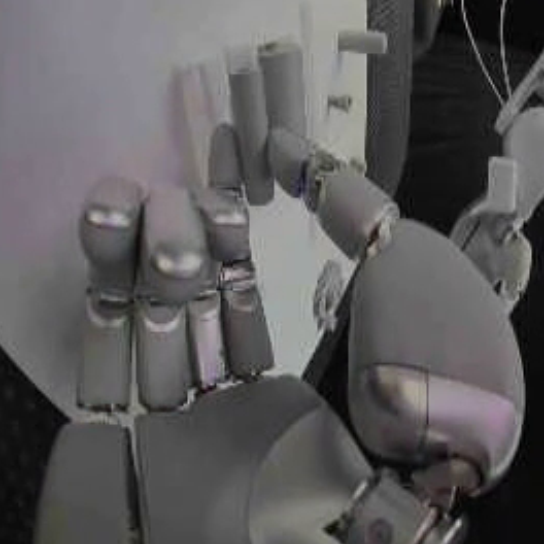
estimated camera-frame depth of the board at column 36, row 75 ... 6.6 cm
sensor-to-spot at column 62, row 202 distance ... 9.0 cm
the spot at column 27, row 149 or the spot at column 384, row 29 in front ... The spot at column 27, row 149
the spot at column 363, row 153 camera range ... 35.6 cm
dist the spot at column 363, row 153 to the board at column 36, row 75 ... 36.8 cm
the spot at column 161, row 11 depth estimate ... 9.5 cm
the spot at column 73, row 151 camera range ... 8.7 cm
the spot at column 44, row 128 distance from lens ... 7.5 cm
